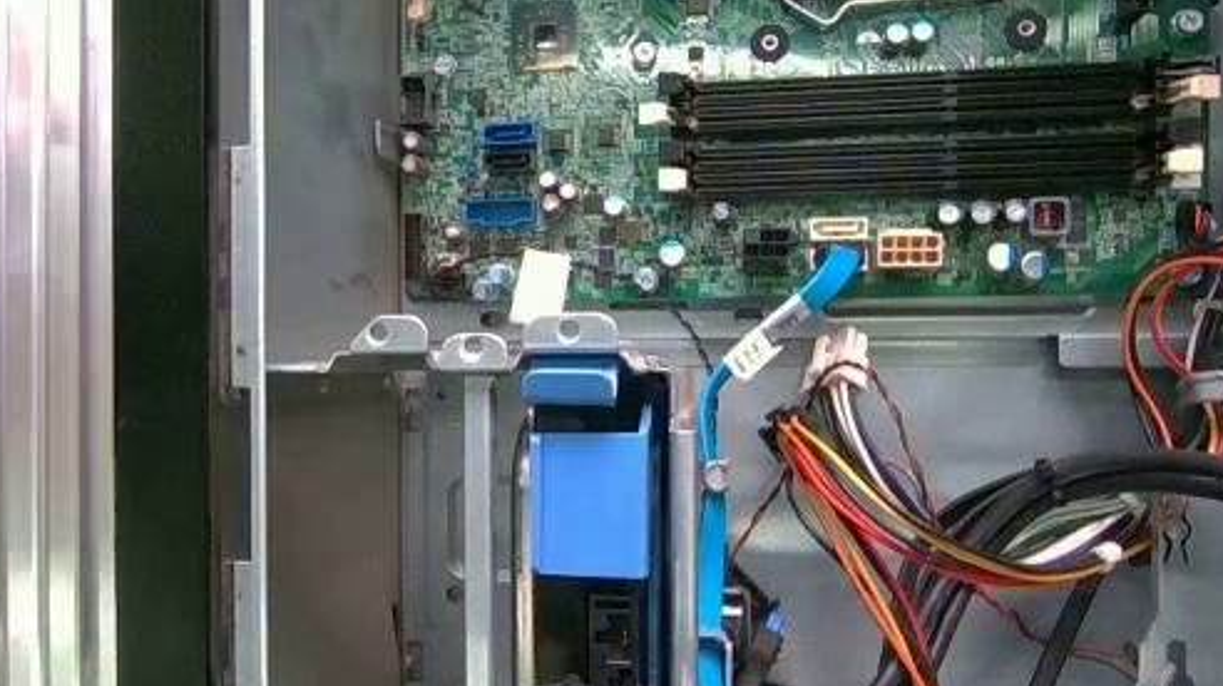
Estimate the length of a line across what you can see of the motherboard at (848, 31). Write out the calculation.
Real size ≈ 25.0 cm
Endpoints: (403, 31), (1209, 31)
Size in pixels = 1209 − 403 = 806 px
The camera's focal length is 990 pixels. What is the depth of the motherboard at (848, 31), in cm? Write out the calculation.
Distance = focal length × real size / size in pixels = 990 × 25.0 / 806 = 30.7 cm
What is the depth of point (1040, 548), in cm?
28.0
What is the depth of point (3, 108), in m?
0.39
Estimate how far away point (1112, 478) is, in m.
0.25
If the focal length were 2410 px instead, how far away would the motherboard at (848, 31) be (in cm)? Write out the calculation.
Distance = focal length × real size / size in pixels = 2410 × 25.0 / 806 = 74.8 cm
